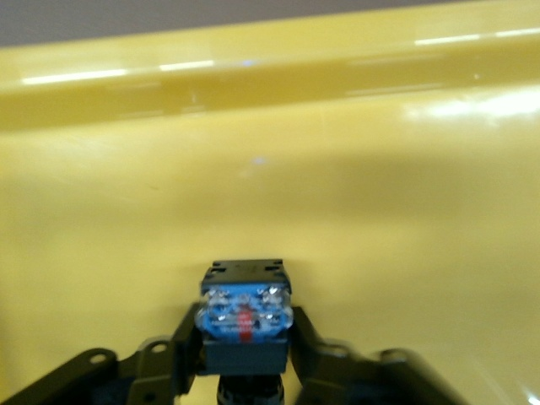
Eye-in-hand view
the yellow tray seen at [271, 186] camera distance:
150 mm.
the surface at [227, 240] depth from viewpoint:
154 mm.
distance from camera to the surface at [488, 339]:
164 mm.
